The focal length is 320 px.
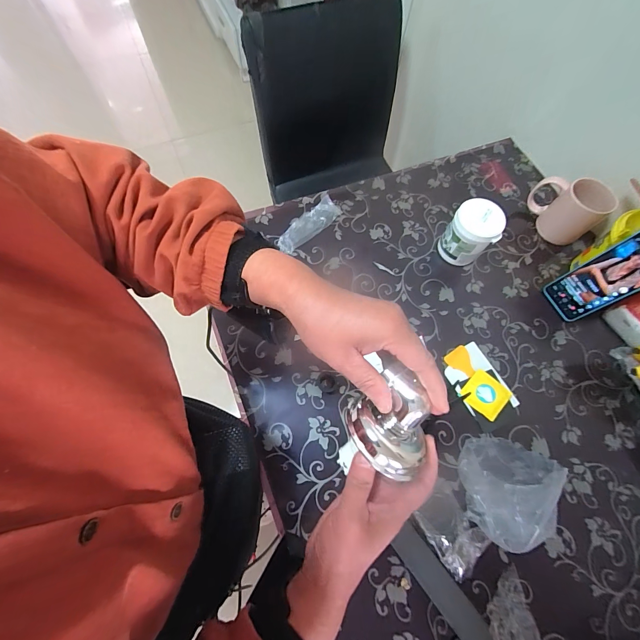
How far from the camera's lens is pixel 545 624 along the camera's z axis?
432 mm

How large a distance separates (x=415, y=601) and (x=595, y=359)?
511 mm

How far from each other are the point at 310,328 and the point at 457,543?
0.42 metres

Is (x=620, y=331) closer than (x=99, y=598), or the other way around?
(x=99, y=598)

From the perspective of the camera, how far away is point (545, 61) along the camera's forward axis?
98.1 centimetres

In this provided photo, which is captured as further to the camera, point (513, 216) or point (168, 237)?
point (513, 216)

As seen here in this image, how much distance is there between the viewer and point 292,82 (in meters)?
0.91

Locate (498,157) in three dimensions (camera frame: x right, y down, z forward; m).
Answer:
(0.429, -0.390, 0.765)

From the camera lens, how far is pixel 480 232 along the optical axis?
1.829 feet

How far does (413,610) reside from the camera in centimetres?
43.0

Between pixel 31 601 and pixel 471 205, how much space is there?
679 millimetres

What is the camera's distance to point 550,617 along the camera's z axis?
1.431 ft

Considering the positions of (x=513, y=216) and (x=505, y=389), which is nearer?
(x=505, y=389)

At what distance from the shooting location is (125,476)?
22.4 centimetres

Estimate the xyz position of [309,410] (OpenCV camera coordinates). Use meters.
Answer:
(-0.016, 0.148, 0.519)

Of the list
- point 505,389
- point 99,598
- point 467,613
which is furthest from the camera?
point 505,389

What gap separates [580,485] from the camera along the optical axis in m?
0.50

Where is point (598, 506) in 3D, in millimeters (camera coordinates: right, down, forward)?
(428, 286, 489)

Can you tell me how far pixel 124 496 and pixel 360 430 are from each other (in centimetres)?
18.0

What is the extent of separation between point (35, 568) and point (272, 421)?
0.36 metres

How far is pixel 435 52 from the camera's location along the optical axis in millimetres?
1039

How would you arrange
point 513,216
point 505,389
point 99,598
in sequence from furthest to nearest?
point 513,216 → point 505,389 → point 99,598

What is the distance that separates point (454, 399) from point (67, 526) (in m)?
0.51
